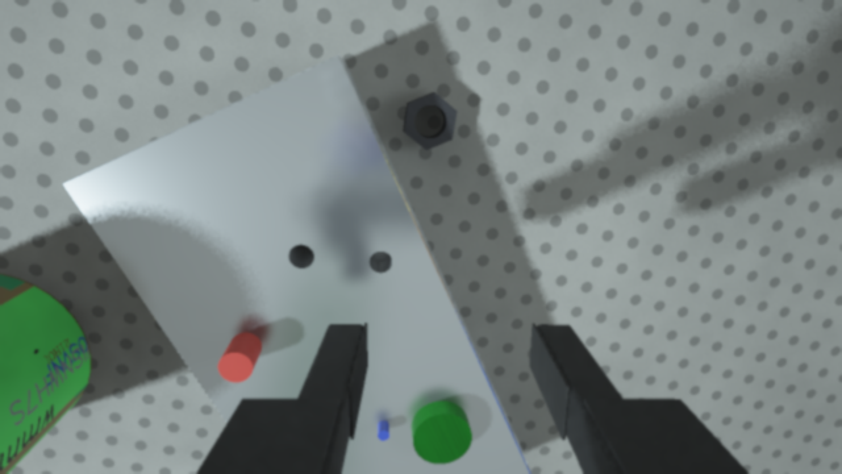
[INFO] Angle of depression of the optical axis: 73 degrees
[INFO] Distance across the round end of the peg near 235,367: 12 millimetres
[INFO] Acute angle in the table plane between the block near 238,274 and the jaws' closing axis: 66 degrees
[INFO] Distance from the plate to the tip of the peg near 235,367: 15 millimetres
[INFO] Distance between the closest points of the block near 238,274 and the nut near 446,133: 10 millimetres
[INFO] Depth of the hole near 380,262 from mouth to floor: 12 millimetres
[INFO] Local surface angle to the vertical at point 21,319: 0 degrees
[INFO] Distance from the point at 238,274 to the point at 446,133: 94 millimetres
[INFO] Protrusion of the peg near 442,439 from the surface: 8 millimetres
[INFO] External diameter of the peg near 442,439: 24 millimetres
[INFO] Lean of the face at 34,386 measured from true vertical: 0 degrees
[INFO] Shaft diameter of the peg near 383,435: 5 millimetres
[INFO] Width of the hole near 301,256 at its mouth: 9 millimetres
